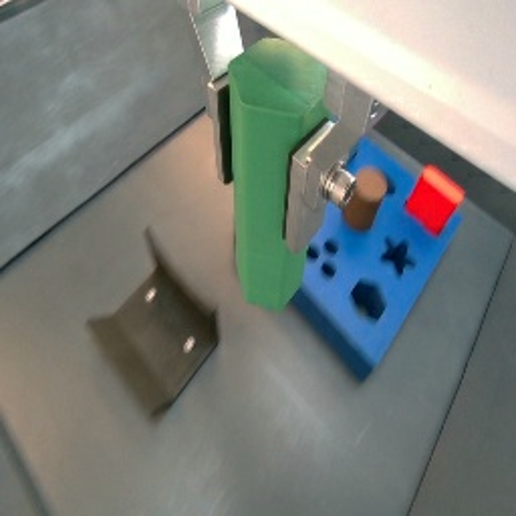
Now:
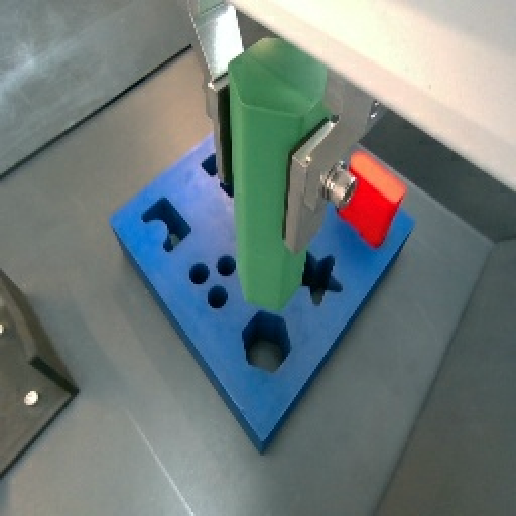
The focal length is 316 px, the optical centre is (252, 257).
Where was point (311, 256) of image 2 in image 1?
[391, 239]
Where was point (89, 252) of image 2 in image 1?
[207, 238]
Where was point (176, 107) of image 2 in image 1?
hidden
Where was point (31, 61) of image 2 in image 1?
[143, 81]
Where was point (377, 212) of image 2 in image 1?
[442, 210]
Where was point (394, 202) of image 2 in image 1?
[453, 202]
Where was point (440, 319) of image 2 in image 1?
[478, 290]
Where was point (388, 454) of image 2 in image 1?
[449, 382]
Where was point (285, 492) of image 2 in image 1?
[381, 408]
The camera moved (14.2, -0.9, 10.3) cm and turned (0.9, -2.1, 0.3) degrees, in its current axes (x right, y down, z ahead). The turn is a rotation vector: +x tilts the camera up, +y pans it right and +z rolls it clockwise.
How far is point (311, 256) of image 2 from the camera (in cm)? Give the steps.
In image 1: (391, 239)
Lens distortion: small
With the camera's turn undone = (391, 239) rotated by (-0.9, 2.1, -0.3) degrees = (405, 243)
Shift in x = 405 − 311 = 94 px
Pixels from centre = 405 − 252 = 153 px
Depth = (focal length × move right − pixels from centre × move ahead) ÷ shift = (316 × 14.2 − 153 × 10.3) ÷ 94 = (4487.2 − 1575.9) ÷ 94 = 2911.3 ÷ 94 = 31.0 cm
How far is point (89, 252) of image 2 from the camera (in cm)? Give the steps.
In image 1: (207, 238)
Lens distortion: small
With the camera's turn undone = (207, 238) rotated by (-0.9, 2.1, -0.3) degrees = (219, 243)
Shift in x = 219 − 89 = 130 px
Pixels from centre = 219 − 252 = -33 px
Depth = (focal length × move right − pixels from centre × move ahead) ÷ shift = (316 × 14.2 − (-33) × 10.3) ÷ 130 = (4487.2 − (-339.9)) ÷ 130 = 4827.1 ÷ 130 = 37.1 cm
